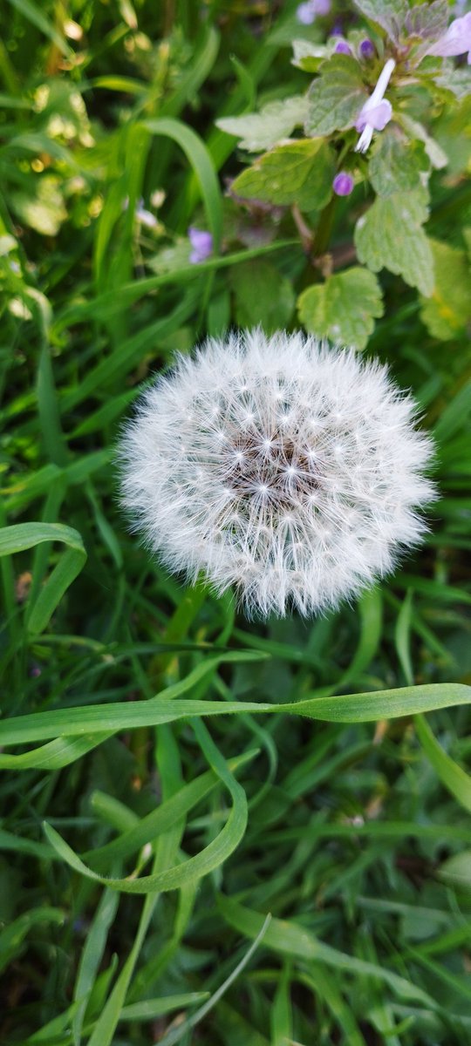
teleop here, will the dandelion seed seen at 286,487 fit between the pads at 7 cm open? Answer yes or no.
yes
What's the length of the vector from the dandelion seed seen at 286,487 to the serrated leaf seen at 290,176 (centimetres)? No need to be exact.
About 6 cm apart.
